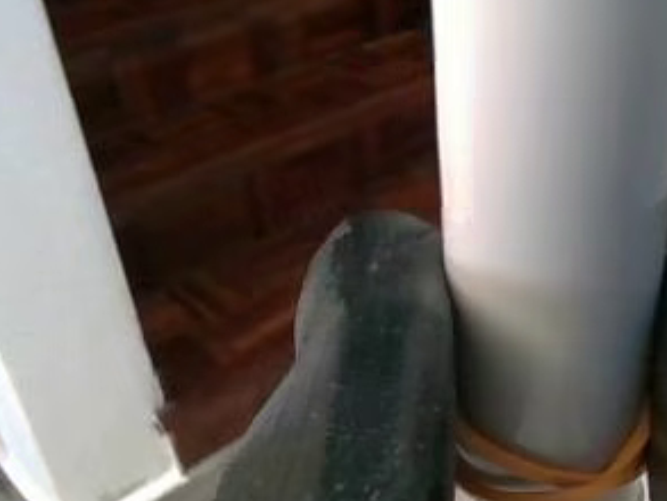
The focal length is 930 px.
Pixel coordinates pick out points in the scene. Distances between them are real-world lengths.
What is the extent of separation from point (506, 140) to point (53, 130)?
0.912 meters

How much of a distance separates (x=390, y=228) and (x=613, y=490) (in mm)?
34

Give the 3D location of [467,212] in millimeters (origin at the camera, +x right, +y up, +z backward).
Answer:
(11, 3, -77)

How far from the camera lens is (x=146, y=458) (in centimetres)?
113.0

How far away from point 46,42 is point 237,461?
891 mm

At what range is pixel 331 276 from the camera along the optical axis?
0.089 meters

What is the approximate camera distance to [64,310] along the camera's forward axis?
1.005m

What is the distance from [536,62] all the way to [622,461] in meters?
0.042

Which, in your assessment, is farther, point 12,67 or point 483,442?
point 12,67

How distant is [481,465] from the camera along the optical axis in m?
0.088

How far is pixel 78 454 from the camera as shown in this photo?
1.077 metres

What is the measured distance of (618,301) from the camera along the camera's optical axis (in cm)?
7.7

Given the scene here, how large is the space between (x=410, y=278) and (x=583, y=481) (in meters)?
0.027

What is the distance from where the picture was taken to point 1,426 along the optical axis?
3.847 feet

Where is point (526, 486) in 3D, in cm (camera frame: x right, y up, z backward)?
(1.9, -2.3, -8.8)

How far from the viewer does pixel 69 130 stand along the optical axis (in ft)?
3.091

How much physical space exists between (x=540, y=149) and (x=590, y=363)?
21 mm

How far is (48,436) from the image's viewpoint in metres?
1.044

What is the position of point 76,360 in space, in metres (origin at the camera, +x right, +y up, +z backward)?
(-0.263, -0.114, -1.032)
